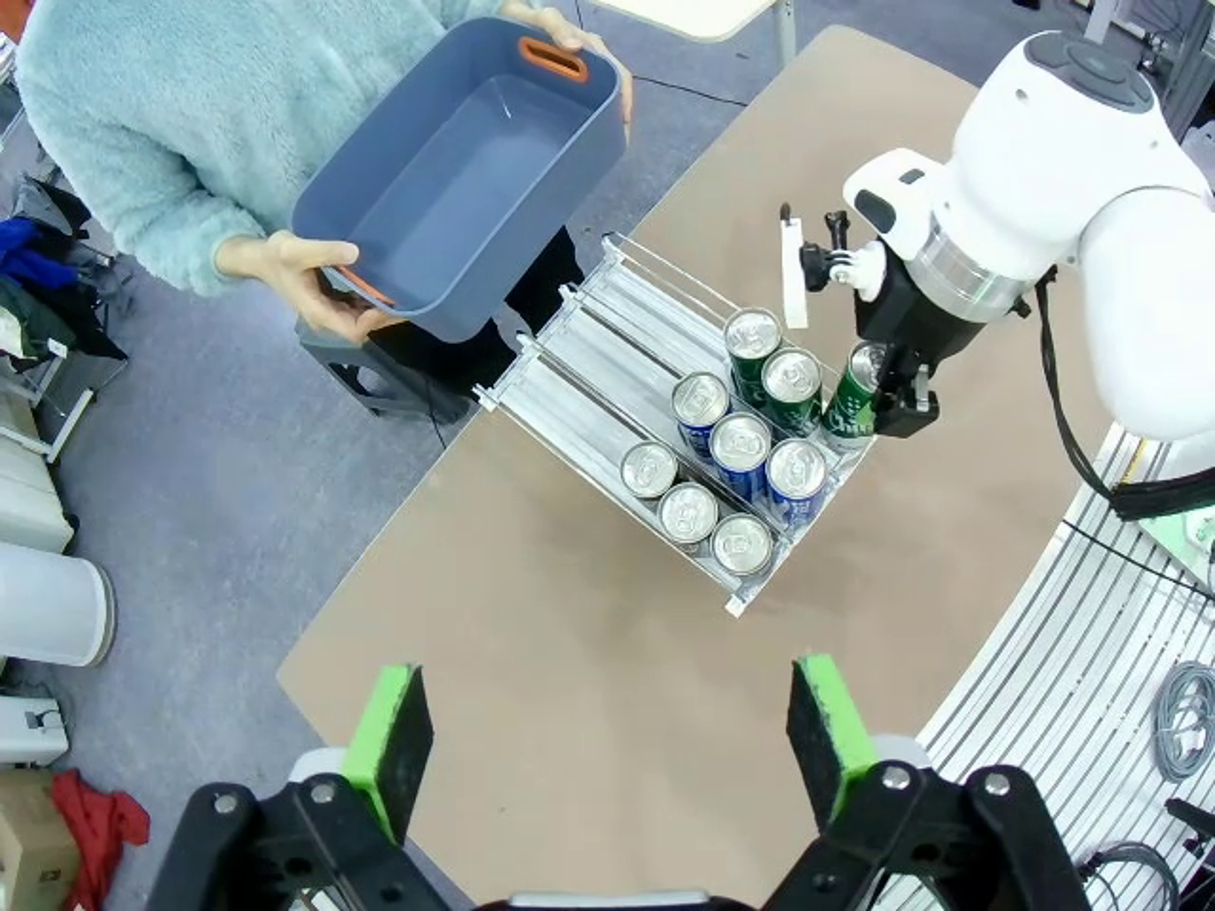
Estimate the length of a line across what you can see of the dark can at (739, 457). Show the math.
Real span ≈ 4.4 cm
Edge pixels: (712, 457), (766, 457)
Apparent span = 766 - 712 = 54 px
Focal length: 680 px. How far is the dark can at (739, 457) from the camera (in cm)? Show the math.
Depth = focal length × real span / apparent span = 680 × 4.4 / 54 = 55.4 cm
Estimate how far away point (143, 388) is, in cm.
214.1
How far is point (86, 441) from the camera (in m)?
2.155
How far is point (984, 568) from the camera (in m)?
0.617
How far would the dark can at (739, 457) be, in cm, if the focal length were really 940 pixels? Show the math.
Depth = focal length × real span / apparent span = 940 × 4.4 / 54 = 76.6 cm
